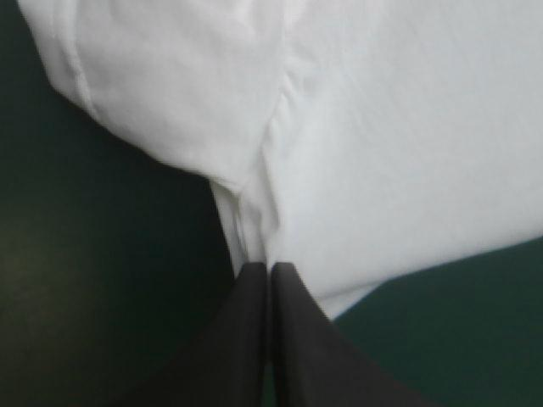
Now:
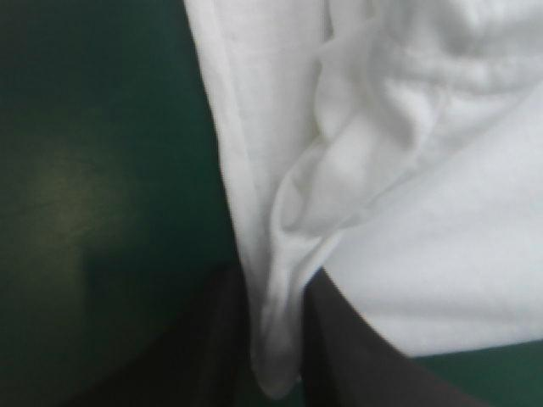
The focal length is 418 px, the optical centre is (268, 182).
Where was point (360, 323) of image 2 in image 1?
on the gripper
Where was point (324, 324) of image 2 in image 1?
on the gripper
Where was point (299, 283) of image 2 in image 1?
moved
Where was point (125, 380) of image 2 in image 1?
on the gripper
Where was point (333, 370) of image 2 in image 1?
on the gripper
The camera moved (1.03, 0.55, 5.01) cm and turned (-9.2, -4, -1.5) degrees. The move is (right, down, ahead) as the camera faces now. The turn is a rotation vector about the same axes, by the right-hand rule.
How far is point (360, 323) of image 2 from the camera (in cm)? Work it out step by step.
Same point in image 1: it moves with the camera, so can't triangulate
Depth by eye ≈ 8.5 cm
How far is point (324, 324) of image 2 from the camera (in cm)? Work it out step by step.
Same point in image 1: it moves with the camera, so can't triangulate
Depth by eye ≈ 8.4 cm
